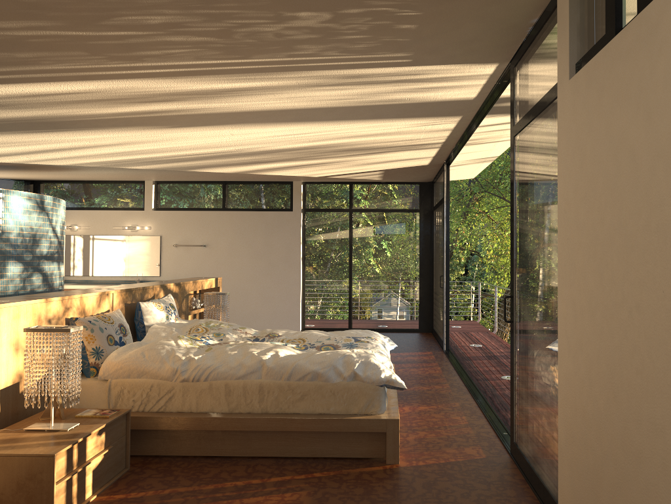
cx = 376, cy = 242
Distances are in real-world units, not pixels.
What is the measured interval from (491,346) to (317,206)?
11.9ft

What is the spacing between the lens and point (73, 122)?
3576 millimetres

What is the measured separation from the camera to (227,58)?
291cm

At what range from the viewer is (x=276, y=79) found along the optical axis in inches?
132

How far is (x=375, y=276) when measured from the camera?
9.59 meters

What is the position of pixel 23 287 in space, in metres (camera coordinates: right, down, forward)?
(-2.77, 0.35, 4.54)

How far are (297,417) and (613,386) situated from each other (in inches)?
81.9

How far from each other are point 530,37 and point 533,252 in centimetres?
118

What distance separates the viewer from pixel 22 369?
10.6 feet

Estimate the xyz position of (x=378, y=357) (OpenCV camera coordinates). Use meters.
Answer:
(0.02, 0.77, 3.88)

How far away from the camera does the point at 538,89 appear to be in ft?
9.93

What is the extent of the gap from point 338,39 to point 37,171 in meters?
4.52

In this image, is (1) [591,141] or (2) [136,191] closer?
(1) [591,141]

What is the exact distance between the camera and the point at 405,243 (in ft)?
31.5

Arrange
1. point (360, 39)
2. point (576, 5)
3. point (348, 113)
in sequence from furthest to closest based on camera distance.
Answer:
point (348, 113)
point (360, 39)
point (576, 5)

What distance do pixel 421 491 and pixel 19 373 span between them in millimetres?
2286

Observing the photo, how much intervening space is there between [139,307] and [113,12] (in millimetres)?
2778

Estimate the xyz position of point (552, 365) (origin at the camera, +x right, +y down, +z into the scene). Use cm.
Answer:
(84, 58, 276)

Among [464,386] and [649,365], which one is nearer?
[649,365]

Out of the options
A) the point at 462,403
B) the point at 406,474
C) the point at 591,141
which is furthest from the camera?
the point at 462,403

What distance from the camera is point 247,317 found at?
9490 mm

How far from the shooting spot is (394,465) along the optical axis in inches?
135

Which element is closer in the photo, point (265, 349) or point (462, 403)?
point (265, 349)
